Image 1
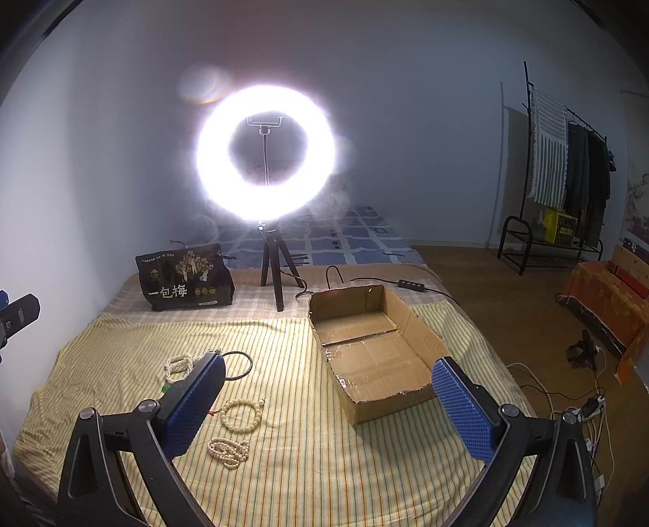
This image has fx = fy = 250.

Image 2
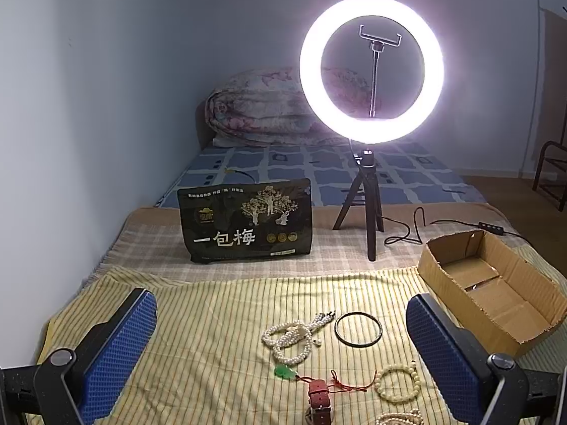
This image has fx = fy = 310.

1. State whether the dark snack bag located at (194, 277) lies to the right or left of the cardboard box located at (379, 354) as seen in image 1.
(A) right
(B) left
(B)
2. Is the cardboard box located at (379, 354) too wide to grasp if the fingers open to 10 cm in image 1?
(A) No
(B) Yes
(B)
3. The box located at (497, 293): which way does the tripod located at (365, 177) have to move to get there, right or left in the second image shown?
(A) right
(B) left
(A)
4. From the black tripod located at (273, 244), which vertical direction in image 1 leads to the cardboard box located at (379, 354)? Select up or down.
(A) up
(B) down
(B)
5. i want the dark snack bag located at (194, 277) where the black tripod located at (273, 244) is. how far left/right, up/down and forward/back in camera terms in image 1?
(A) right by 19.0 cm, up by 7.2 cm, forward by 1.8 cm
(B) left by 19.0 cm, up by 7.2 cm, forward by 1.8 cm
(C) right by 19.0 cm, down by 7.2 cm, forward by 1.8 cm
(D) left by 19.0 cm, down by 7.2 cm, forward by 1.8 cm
(A)
